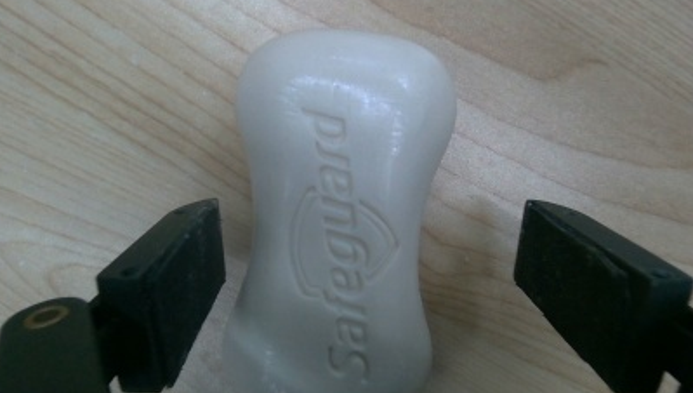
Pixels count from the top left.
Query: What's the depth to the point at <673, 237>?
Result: 110 mm
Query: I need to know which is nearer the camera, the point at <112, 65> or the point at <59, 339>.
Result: the point at <59, 339>
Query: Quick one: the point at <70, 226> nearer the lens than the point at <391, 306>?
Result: no
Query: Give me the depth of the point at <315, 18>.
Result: 104 mm
